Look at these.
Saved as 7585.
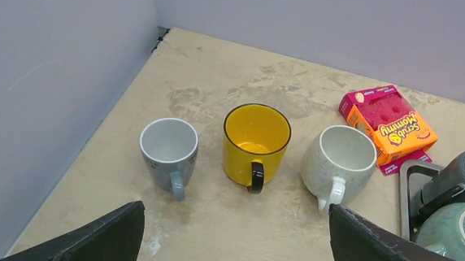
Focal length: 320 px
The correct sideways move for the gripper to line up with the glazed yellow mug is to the right.
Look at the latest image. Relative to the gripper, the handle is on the right.
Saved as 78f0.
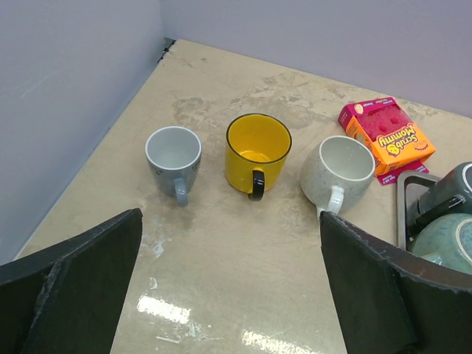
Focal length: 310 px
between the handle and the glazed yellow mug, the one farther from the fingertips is the glazed yellow mug.
